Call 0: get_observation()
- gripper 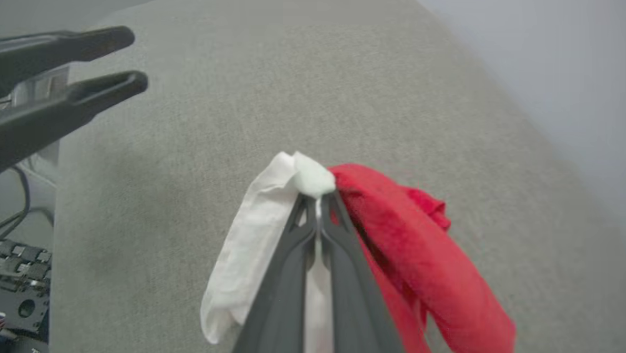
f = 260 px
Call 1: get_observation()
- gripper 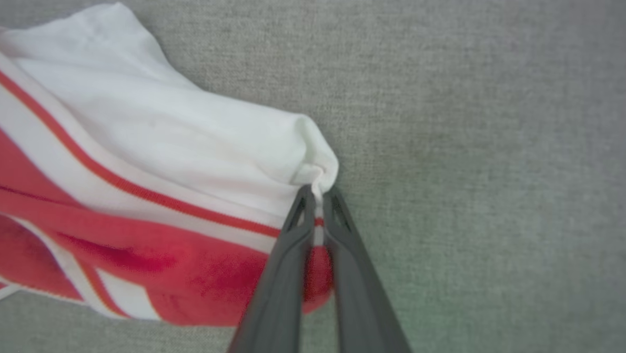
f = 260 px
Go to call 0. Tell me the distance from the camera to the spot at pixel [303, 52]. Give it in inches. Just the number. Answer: 12.0
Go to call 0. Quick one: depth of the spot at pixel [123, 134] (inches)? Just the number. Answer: 9.9
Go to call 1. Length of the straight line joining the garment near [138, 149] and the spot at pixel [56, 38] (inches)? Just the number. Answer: 2.3
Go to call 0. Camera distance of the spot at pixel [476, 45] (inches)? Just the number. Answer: 18.8
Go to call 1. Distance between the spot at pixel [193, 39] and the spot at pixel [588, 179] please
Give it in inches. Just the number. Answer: 6.4
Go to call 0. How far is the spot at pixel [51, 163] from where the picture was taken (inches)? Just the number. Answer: 9.7
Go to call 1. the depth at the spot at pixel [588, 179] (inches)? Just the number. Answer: 3.7
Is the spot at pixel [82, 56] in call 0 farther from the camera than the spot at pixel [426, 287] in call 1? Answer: Yes.
